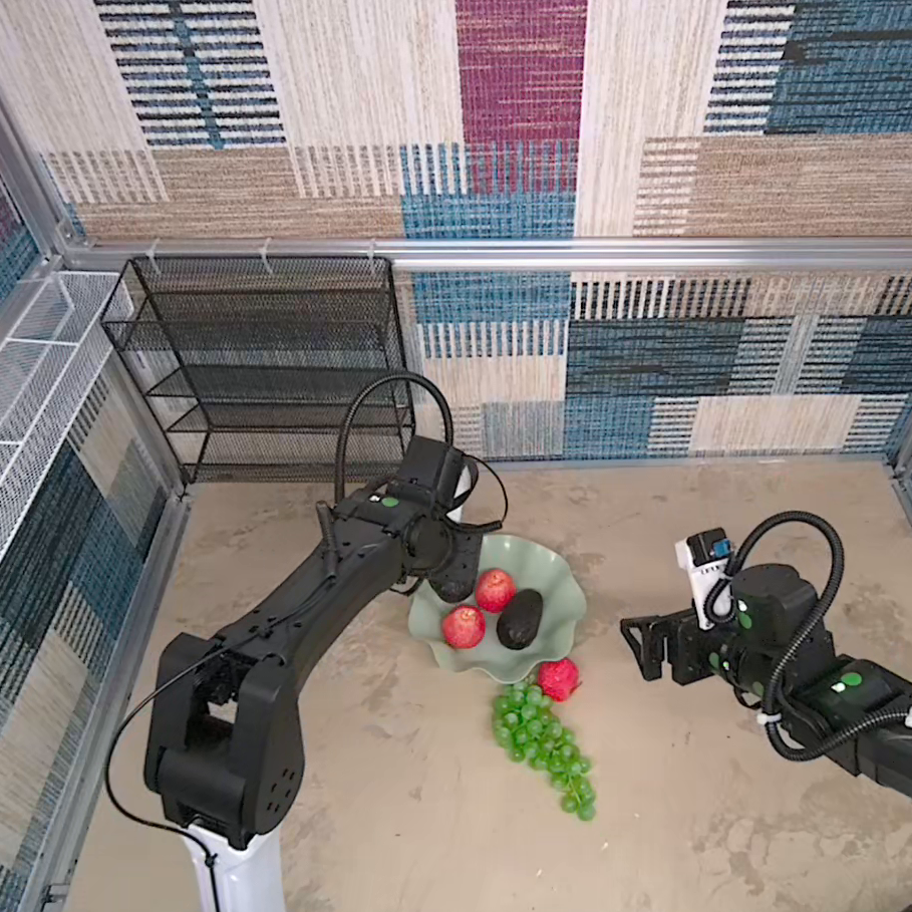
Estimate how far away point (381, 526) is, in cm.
65.6
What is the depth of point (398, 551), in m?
0.668
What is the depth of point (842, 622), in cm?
103.7
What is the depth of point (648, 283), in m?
1.034
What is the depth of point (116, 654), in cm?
108.4
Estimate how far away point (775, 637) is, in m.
0.639
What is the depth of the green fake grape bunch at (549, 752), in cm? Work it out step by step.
Opposite edges: (503, 690), (595, 813)
Actual size: about 17.6 cm
Size in the image = sqrt((595 - 503)^2 + (813 - 690)^2) = 154 px
Focal length: about 760 px
Distance from the camera = focal length * actual size / size in the image = 760 * 17.6 / 154 = 86.9 cm
